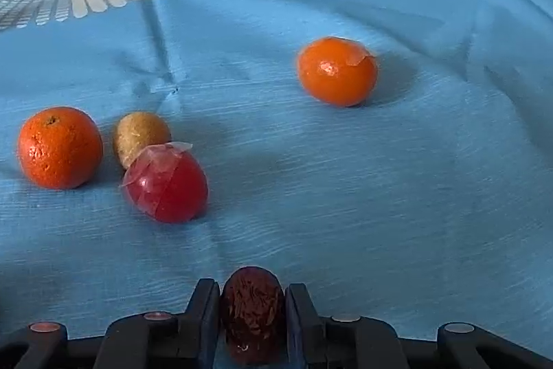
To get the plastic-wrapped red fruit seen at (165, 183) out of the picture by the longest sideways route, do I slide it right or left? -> Right
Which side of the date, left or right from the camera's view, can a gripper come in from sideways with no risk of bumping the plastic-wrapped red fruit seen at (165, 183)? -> Right
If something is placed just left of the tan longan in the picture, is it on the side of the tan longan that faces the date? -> No
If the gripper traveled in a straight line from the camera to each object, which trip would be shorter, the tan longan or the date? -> The date
